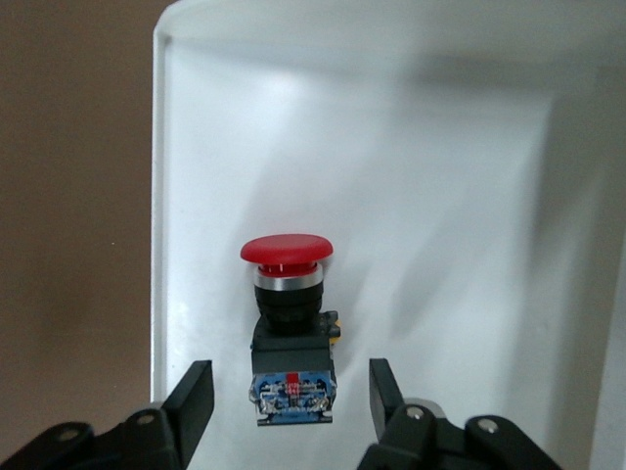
<question>gap between jaw tips and the red button at column 284, row 255? Use a full sentence.</question>
<answer>From the end effector fingertips to the red button at column 284, row 255 it is 5.2 cm.</answer>
